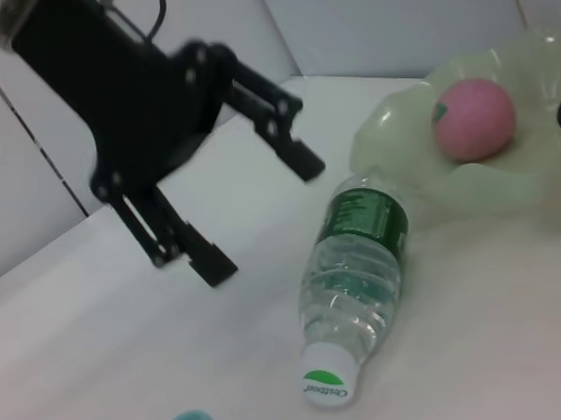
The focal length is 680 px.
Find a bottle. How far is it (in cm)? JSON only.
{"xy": [352, 276], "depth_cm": 41.2}
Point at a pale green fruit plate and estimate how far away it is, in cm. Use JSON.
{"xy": [539, 67], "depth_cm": 55.6}
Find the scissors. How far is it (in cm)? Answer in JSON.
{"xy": [190, 418], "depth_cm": 44.0}
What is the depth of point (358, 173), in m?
0.50
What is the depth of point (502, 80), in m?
0.58
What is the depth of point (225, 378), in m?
0.46
